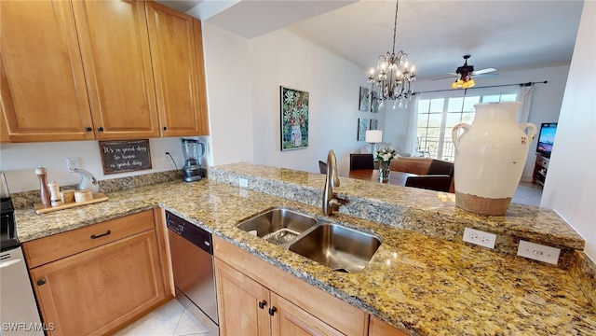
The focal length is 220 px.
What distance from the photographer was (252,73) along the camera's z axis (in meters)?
2.73

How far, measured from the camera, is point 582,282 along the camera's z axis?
693 millimetres

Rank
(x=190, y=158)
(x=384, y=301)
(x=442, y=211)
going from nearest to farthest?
(x=384, y=301) < (x=442, y=211) < (x=190, y=158)

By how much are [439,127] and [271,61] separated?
219 inches

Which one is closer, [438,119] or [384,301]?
[384,301]

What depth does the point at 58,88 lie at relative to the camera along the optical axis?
50.4 inches

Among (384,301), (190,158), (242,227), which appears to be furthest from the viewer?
(190,158)

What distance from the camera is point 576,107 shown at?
0.82 m

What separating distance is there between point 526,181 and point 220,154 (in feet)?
23.4

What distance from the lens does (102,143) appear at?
1.67 metres

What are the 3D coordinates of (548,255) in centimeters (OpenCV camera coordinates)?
(90, 31, 81)

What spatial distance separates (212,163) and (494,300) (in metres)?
1.98

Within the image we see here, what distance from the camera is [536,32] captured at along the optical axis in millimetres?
3193

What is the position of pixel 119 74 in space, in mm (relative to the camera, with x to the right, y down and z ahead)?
(-1174, -616, 1479)

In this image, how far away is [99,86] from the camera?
4.63 ft

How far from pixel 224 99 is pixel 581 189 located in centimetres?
217

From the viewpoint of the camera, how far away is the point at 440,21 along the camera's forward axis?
2.86m

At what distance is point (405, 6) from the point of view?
2.47 metres

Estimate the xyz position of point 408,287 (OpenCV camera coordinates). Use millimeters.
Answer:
(351, 378, 714)

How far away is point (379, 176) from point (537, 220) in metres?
2.08

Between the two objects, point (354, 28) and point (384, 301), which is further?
point (354, 28)

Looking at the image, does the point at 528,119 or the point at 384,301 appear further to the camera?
the point at 528,119

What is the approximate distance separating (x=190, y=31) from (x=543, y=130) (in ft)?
23.4
